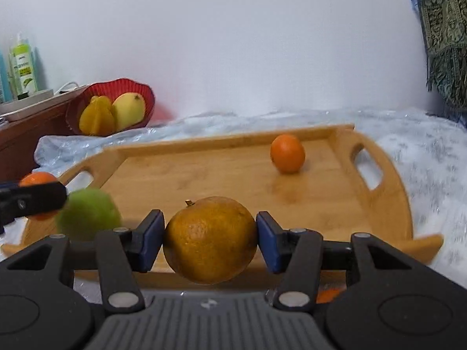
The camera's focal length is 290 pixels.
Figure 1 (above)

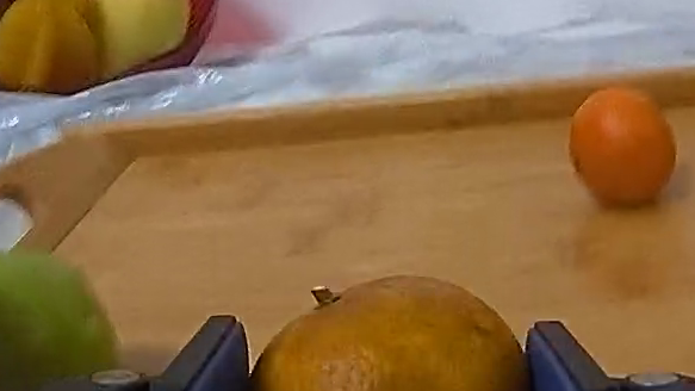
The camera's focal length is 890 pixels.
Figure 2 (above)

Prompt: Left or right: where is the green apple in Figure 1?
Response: Left.

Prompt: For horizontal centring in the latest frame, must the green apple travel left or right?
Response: Right.

